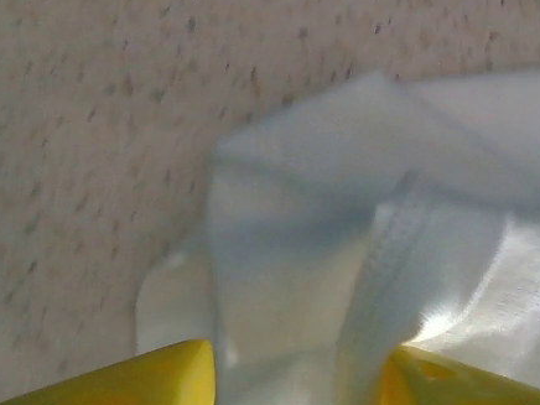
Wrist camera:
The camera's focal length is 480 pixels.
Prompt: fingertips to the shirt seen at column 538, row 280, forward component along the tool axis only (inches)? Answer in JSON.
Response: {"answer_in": 1.9}

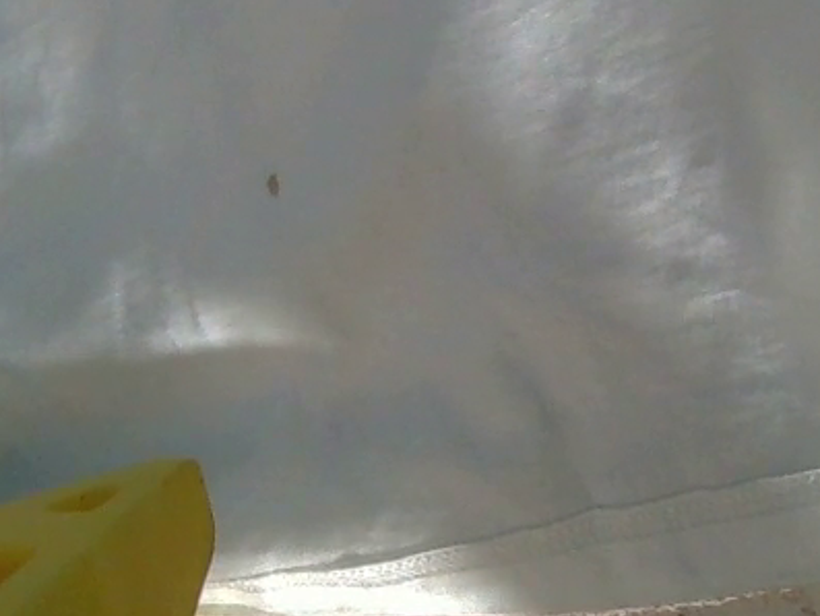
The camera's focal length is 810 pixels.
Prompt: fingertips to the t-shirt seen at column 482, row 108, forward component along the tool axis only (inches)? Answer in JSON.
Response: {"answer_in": 3.8}

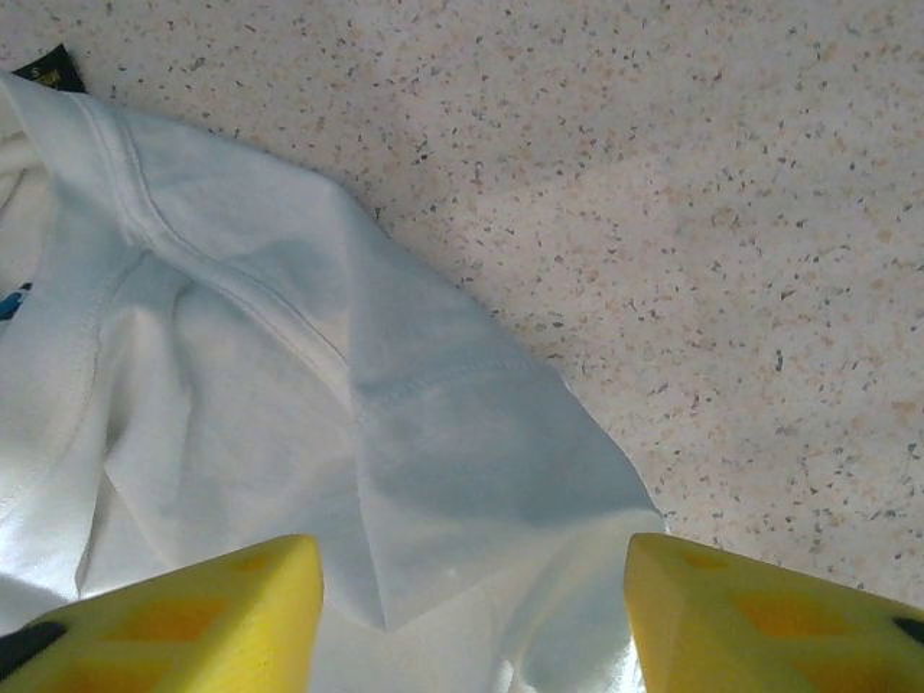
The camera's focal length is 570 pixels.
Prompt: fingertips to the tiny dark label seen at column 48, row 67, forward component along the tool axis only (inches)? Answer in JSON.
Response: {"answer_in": 7.6}

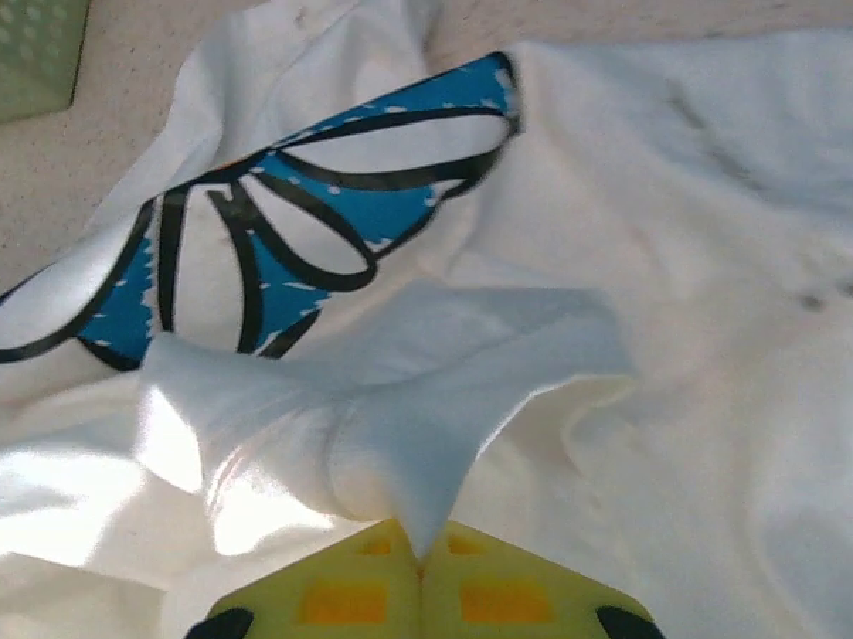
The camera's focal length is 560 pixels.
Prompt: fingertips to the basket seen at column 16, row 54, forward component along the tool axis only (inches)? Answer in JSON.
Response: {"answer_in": 12.7}

